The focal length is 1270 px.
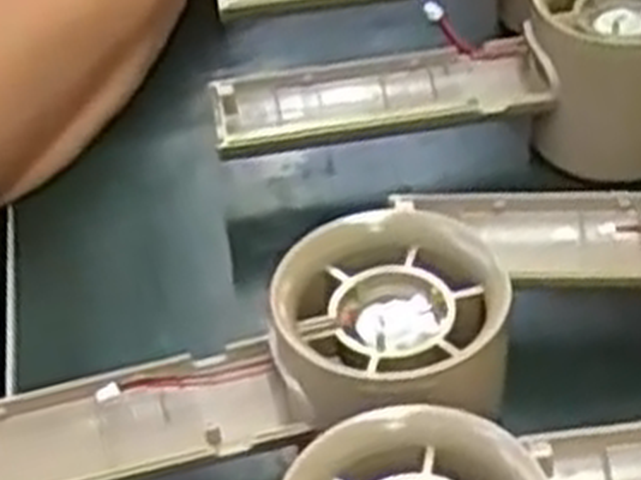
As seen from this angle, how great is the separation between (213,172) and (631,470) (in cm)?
17.9

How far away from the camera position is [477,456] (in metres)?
0.27

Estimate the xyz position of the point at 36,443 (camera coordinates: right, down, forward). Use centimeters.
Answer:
(-7.2, 5.1, 32.0)

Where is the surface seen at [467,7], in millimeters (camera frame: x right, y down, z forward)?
(53, -84, 462)

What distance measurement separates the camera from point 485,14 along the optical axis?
1.529 ft

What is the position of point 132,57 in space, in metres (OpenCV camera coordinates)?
(-0.065, -0.063, 0.450)

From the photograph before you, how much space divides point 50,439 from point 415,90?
0.553ft

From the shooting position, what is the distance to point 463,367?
0.29 meters

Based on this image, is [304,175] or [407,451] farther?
[304,175]

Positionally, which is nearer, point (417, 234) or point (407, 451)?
point (407, 451)

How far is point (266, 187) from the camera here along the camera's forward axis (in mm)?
417

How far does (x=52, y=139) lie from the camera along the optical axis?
1.383ft

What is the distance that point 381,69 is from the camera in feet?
1.36

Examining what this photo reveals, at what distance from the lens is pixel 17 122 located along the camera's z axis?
40.1 cm

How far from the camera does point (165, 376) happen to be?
31.8cm

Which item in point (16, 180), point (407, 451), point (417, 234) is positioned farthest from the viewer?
point (16, 180)

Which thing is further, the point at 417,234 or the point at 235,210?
the point at 235,210

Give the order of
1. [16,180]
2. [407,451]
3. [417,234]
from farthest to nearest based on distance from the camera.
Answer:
1. [16,180]
2. [417,234]
3. [407,451]

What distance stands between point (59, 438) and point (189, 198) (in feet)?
0.39

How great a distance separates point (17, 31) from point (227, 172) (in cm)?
7.6

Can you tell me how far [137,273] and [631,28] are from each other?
0.18m

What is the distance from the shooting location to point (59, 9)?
41.2 centimetres
